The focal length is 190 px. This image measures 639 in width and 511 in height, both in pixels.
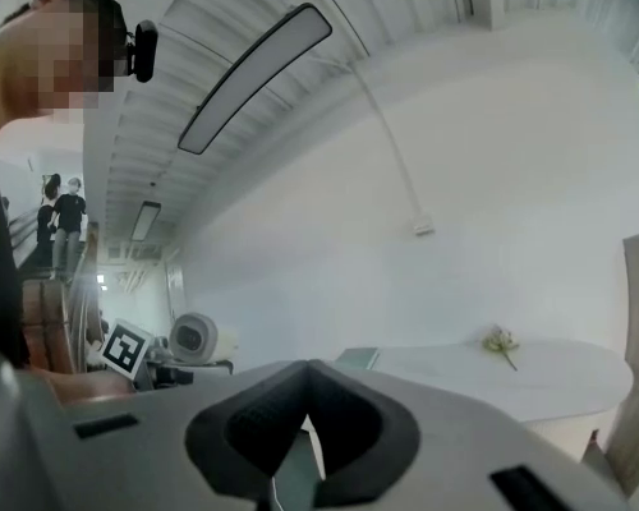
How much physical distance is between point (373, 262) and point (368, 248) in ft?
0.27

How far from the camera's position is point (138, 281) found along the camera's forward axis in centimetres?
425.0

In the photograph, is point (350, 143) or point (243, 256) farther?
point (243, 256)

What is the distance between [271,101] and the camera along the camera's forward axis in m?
1.34

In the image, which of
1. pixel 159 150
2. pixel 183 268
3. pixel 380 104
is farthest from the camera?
pixel 183 268

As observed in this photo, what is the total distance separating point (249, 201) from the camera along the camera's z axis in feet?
5.41

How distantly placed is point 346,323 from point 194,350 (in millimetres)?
958

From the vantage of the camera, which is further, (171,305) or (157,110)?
(171,305)

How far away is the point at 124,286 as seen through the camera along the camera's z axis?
401.8 cm

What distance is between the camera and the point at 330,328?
3.706 ft

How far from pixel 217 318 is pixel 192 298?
2.622 feet

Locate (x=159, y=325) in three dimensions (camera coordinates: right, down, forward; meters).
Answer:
(-3.875, 1.678, 3.627)

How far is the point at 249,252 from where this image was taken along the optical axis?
1.61 m

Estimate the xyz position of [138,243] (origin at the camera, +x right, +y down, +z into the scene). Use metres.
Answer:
(-3.335, -0.264, 2.729)

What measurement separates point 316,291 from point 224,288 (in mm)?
1149

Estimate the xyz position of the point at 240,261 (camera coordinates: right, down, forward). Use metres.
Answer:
(-0.715, 0.049, 1.673)

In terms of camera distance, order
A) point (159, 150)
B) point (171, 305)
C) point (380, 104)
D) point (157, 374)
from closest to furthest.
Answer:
point (157, 374) → point (380, 104) → point (159, 150) → point (171, 305)

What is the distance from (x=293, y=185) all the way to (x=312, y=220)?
1.097ft

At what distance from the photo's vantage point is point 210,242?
205.9cm

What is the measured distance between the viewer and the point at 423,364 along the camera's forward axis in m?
0.67

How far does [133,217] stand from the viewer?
231.7 cm

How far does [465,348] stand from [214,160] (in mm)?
2577
